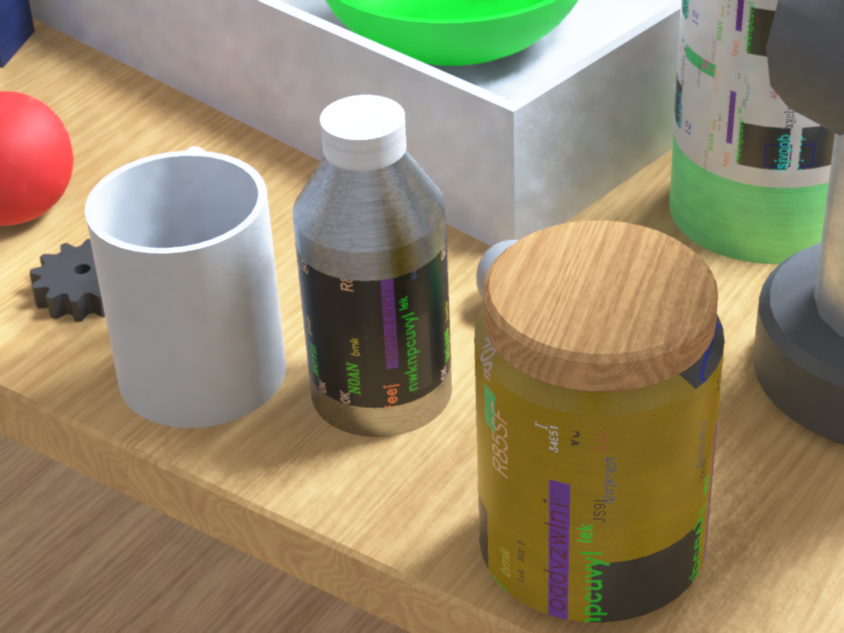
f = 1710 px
Input: What's the depth to the mug near (190, 298)?
Output: 0.634 m.
Input: Depth reading at the jar near (596, 418)?
Output: 0.521 m.
Input: what's the real distance the point at (352, 328) to the mug near (190, 298)
Output: 0.061 m.
Input: Say how far the point at (535, 210) is from the jar near (596, 418).
Output: 0.242 m.
Input: Which of the gear near (68, 282) and the bottle near (373, 275) is the camera farther from?
Output: The gear.
Input: Estimate the distance from the camera to the point at (170, 3).
Output: 0.847 m.
